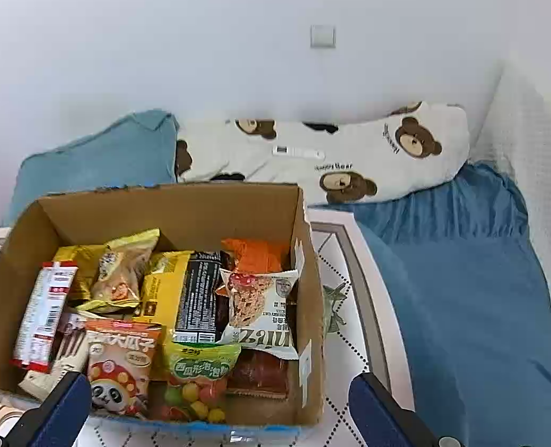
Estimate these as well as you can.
Do you think pixel column 125, row 90 or pixel column 266, row 343 is closer to the camera?
Options: pixel column 266, row 343 | pixel column 125, row 90
pixel column 266, row 343
Of pixel column 59, row 354 and pixel column 437, row 114, which lies nearer to the camera?
Options: pixel column 437, row 114 | pixel column 59, row 354
pixel column 59, row 354
In terms of distance to the camera, which is greater: pixel column 358, row 258 or pixel column 402, row 72?
Options: pixel column 358, row 258 | pixel column 402, row 72
pixel column 402, row 72
Quick one: depth of pixel column 140, row 323?
Options: 29.1 centimeters | 15.3 centimeters
29.1 centimeters
How far from pixel column 125, row 90 is pixel column 402, row 72?
Options: 57.8 centimeters | 92.1 centimeters
92.1 centimeters
Measure the straight-line distance from pixel column 358, row 258 to pixel column 59, row 354.
Options: 123.4 centimeters | 82.8 centimeters | 37.3 centimeters | 55.6 centimeters
37.3 centimeters
